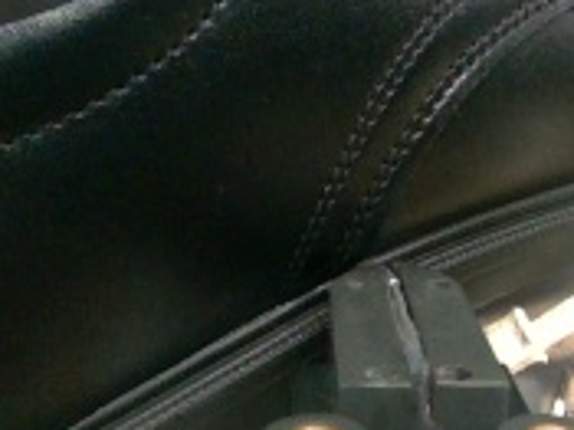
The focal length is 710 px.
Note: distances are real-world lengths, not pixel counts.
The spot at pixel column 47, row 27 and the spot at pixel column 109, row 244 are 0.03 meters apart.
Relative to the camera, the spot at pixel column 54, row 60 sits at a depth of 0.10 meters.
Looking through the camera, the spot at pixel column 47, row 27 is about 0.10 meters away.
From the lens, the spot at pixel column 109, row 244 is about 0.11 meters away.
The direct distance between the spot at pixel column 454, row 254 and the spot at pixel column 287, row 274 works out to 0.03 meters.
The segment joining the spot at pixel column 54, row 60 and the spot at pixel column 224, row 382 has a length of 0.05 meters.
